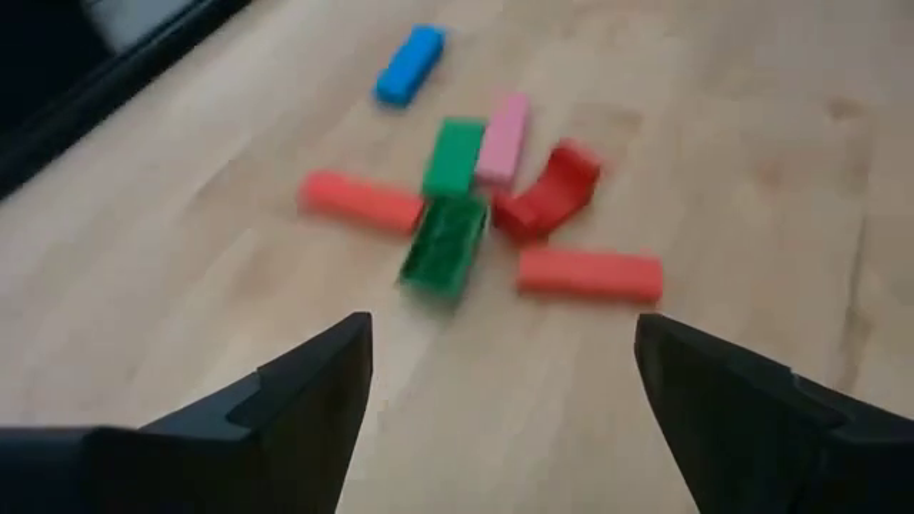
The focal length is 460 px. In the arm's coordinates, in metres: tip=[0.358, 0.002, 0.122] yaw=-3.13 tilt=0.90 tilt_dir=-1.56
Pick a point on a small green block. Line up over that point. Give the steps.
Small green block: at (449, 169)
Spot straight below the gripper: (483, 443)
Gap right in the picture ≈ -0.017 m
Gap up in the picture ≈ 0.158 m
Picture right, in the arm's axes = (cos(yaw), sin(yaw)) = (cos(-3.13), sin(-3.13)) = (-1.000, -0.012)
Picture up, in the arm's axes = (-sin(yaw), cos(yaw)) = (0.012, -1.000)
Move = gap right · picture right + gap up · picture up = -0.017 · (-1.000, -0.012) + 0.158 · (0.012, -1.000) = (0.019, -0.158) m
Target = tip + move = (0.358, 0.002) + (0.019, -0.158) = (0.377, -0.156) m
Distance to move = √(0.019² + (-0.158)²) = 0.159 m
Lined up to begin with (within 0.02 m)? 0.159 ≥ 0.02, so no
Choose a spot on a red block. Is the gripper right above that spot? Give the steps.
Red block: at (337, 194)
Spot straight below the gripper: (483, 443)
Gap right in the picture ≈ -0.085 m
Gap up in the picture ≈ 0.141 m
Picture right, in the arm's axes = (cos(yaw), sin(yaw)) = (cos(-3.13), sin(-3.13)) = (-1.000, -0.012)
Picture up, in the arm's axes = (-sin(yaw), cos(yaw)) = (0.012, -1.000)
Move = gap right · picture right + gap up · picture up = -0.085 · (-1.000, -0.012) + 0.141 · (0.012, -1.000) = (0.087, -0.140) m
Target = tip + move = (0.358, 0.002) + (0.087, -0.140) = (0.445, -0.138) m
Distance to move = √(0.087² + (-0.140)²) = 0.165 m
Lined up (within 0.02 m)? 0.165 ≥ 0.02, so no
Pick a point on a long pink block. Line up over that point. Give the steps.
Long pink block: at (503, 140)
Spot straight below the gripper: (483, 443)
Gap right in the picture ≈ 0.017 m
Gap up in the picture ≈ 0.180 m
Picture right, in the arm's axes = (cos(yaw), sin(yaw)) = (cos(-3.13), sin(-3.13)) = (-1.000, -0.012)
Picture up, in the arm's axes = (-sin(yaw), cos(yaw)) = (0.012, -1.000)
Move = gap right · picture right + gap up · picture up = 0.017 · (-1.000, -0.012) + 0.180 · (0.012, -1.000) = (-0.015, -0.180) m
Target = tip + move = (0.358, 0.002) + (-0.015, -0.180) = (0.343, -0.178) m
Distance to move = √((-0.015)² + (-0.180)²) = 0.181 m
Lined up to begin with (within 0.02 m)? 0.181 ≥ 0.02, so no
